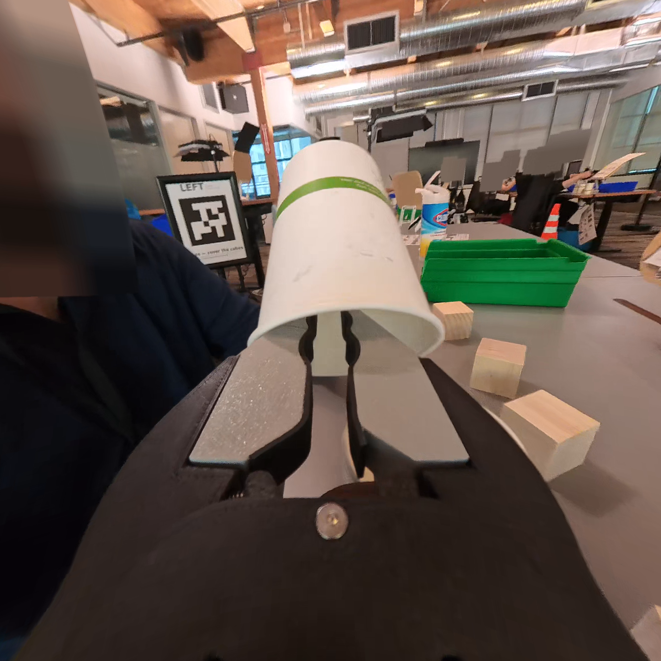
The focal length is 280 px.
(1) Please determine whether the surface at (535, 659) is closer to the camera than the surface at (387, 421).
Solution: Yes
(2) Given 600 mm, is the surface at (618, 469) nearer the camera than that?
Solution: Yes
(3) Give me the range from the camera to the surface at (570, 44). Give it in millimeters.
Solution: 4464
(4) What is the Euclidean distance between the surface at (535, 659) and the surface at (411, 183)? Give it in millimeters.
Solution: 2055
